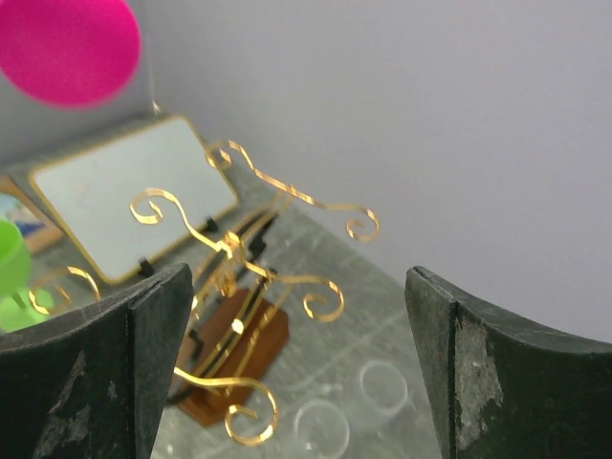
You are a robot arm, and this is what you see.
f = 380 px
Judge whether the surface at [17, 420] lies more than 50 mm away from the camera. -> yep
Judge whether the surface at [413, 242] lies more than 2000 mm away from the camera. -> nope
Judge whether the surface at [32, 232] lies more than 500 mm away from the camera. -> yep
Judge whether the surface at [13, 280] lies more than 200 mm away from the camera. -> yep
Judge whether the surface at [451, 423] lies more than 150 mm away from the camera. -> nope
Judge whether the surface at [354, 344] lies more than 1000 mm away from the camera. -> nope
